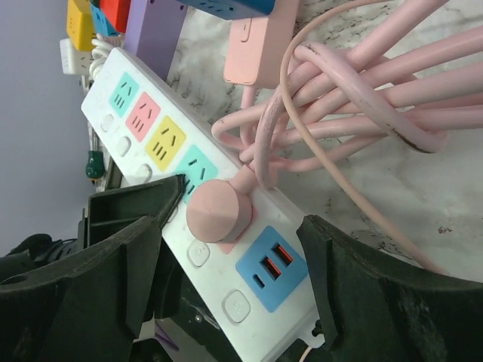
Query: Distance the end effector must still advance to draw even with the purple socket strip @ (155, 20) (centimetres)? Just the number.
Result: 25.9
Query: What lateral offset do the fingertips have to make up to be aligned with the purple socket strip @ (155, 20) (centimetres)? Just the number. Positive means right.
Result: -8.8
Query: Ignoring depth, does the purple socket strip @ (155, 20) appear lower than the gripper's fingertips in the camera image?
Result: no
